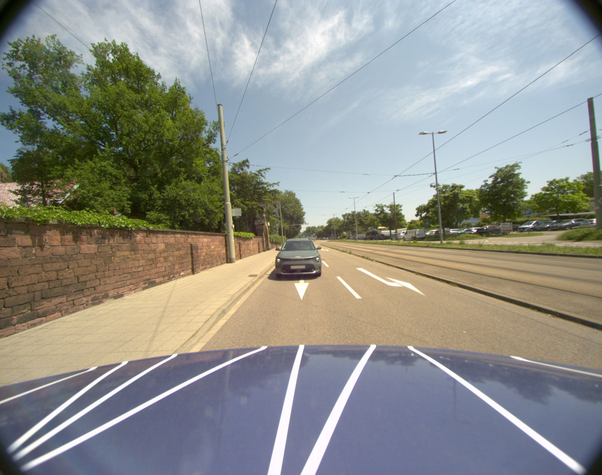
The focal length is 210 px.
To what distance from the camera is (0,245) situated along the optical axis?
3.54 m

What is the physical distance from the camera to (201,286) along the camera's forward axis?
24.8 feet

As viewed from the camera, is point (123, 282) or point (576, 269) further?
point (576, 269)

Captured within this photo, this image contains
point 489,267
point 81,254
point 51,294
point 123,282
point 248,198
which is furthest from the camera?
point 248,198

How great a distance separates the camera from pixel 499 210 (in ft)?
97.5

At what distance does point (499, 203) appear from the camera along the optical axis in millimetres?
29784

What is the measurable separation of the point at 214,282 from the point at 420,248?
1773 centimetres

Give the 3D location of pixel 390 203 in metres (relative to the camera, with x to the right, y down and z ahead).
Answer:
(21.79, -8.81, 51.89)

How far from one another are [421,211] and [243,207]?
29440 millimetres

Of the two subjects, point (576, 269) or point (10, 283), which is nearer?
point (10, 283)

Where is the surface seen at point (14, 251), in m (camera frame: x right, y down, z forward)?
(-5.09, 0.20, 3.74)

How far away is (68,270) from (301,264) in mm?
5909

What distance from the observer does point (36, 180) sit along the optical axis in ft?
55.7

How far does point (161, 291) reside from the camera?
6.96m

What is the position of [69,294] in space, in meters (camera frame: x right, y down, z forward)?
(-5.04, 1.18, 4.58)

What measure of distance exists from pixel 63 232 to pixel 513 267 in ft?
45.7

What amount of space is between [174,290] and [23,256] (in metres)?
3.58

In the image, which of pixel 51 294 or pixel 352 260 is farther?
pixel 352 260

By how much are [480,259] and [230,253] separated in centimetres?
1409

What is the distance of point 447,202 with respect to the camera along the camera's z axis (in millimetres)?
30917

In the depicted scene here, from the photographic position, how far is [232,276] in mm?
9305

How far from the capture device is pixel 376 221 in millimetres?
61997

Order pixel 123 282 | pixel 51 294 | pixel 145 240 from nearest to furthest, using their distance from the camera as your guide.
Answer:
pixel 51 294
pixel 123 282
pixel 145 240
